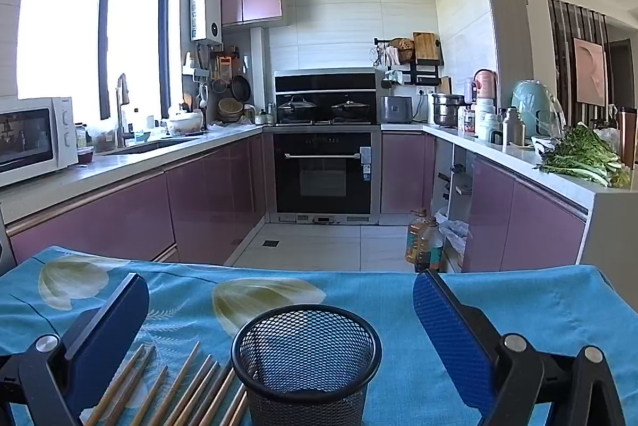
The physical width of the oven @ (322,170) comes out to 0.88 meters.
